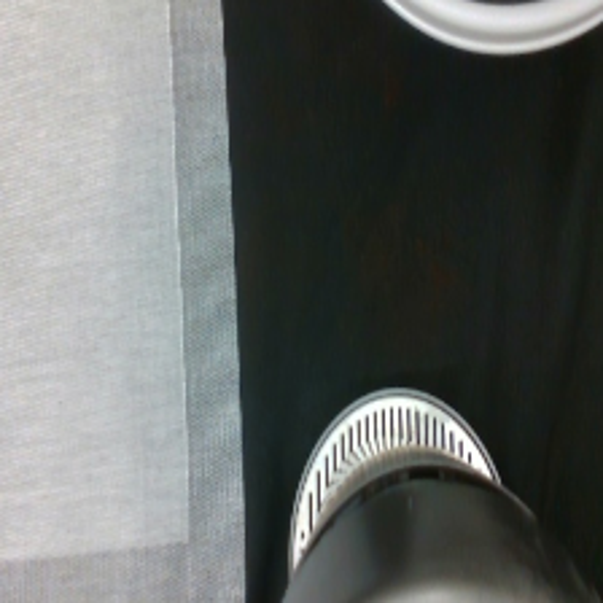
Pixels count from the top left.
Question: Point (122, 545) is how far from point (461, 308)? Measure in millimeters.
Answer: about 273 mm

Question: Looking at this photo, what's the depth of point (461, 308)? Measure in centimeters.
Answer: about 47.4 cm

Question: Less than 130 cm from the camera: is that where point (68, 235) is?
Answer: yes

